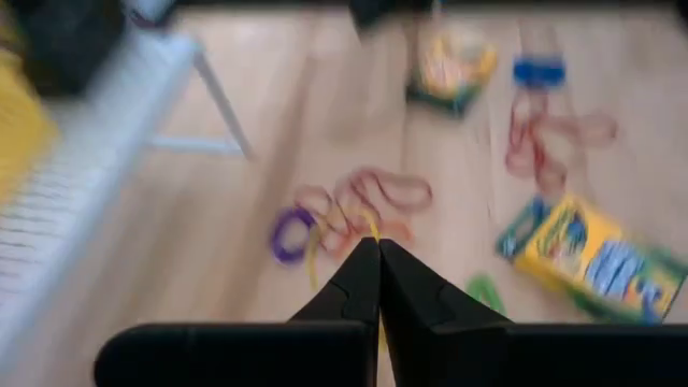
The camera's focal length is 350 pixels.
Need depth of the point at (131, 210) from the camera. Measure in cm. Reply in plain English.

Relative to the camera, the point at (131, 210) sits at a depth of 36.9 centimetres.

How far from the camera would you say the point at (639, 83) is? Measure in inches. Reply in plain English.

The point at (639, 83) appears at a camera distance of 15.5 inches.

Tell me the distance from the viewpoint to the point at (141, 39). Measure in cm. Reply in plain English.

From the viewpoint of this photo, the point at (141, 39) is 29.1 centimetres away.

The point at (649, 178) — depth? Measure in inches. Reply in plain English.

The distance from the camera to the point at (649, 178) is 12.9 inches.

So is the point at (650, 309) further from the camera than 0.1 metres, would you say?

yes

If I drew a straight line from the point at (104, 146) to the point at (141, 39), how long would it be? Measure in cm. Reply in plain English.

Straight-line distance, the point at (104, 146) to the point at (141, 39): 11.9 centimetres.

